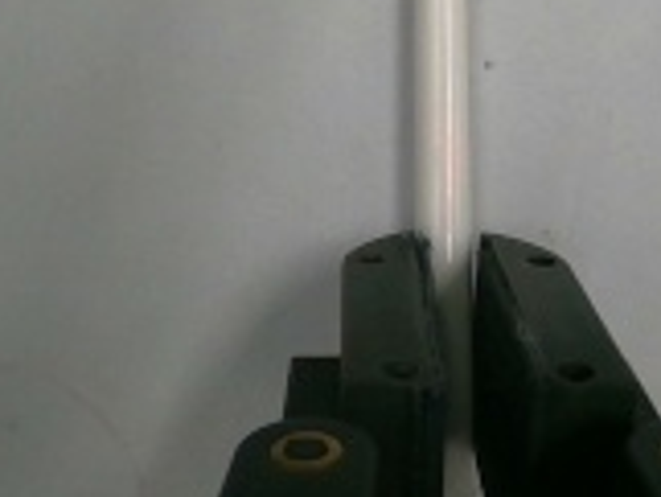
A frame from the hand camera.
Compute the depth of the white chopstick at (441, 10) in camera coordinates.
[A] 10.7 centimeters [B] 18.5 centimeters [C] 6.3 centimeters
[A] 10.7 centimeters

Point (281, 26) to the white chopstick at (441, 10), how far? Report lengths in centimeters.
1.9 centimeters

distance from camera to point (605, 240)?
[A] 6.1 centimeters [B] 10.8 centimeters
[B] 10.8 centimeters

